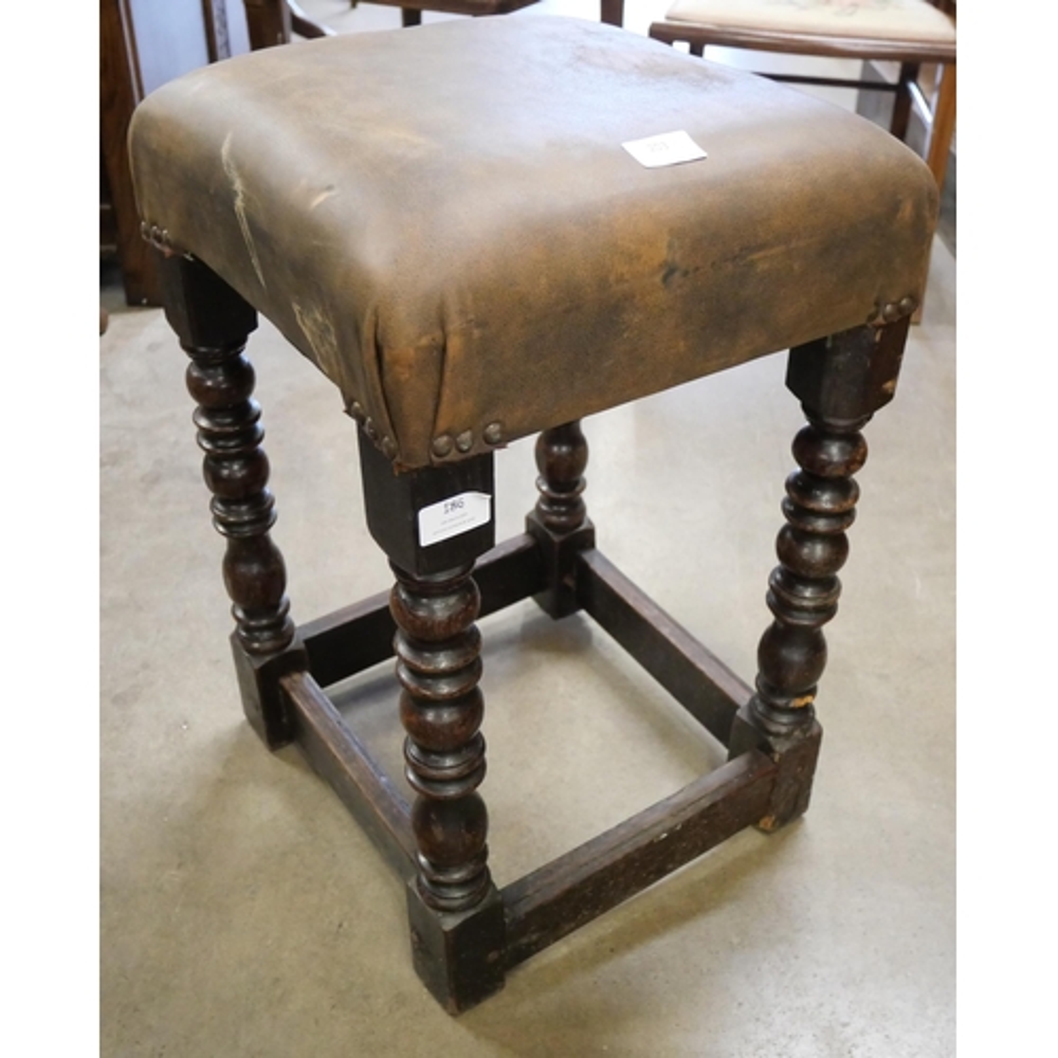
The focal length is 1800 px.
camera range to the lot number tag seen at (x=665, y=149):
0.9 metres
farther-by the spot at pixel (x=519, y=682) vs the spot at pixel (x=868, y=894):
0.2 metres
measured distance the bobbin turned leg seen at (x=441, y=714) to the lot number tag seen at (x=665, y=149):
0.3 metres
